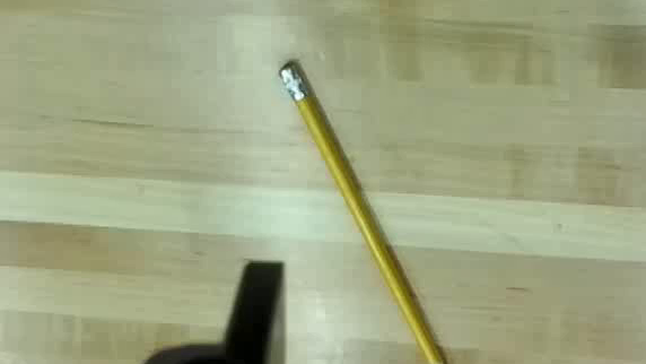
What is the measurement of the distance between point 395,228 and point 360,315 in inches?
2.01

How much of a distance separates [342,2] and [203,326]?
0.590 feet

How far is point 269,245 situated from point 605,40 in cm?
17.8

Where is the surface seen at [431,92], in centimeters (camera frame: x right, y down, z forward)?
(4.7, -3.9, 35.5)

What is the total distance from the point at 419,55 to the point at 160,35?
0.373 feet

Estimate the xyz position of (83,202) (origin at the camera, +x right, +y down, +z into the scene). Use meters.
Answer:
(-0.116, 0.010, 0.409)

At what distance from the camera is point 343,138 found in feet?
1.215

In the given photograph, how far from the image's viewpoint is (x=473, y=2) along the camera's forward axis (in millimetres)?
338

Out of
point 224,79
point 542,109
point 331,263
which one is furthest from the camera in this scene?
point 331,263

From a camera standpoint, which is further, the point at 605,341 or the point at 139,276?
the point at 139,276

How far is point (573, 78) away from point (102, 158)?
0.715 feet

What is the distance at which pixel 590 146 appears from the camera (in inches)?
13.79

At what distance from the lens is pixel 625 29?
1.083 feet

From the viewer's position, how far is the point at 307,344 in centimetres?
41.5

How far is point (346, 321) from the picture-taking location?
1.331 ft

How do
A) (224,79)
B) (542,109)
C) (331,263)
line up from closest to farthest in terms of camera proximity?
(542,109), (224,79), (331,263)

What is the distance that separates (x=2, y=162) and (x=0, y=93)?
0.035m

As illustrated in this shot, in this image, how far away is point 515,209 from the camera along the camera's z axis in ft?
1.204

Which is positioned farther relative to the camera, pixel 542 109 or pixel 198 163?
pixel 198 163

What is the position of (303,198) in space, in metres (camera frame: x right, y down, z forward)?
(-0.009, 0.008, 0.386)

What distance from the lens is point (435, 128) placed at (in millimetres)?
361

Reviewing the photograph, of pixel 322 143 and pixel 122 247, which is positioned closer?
pixel 322 143

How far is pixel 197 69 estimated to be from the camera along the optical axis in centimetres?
37.2
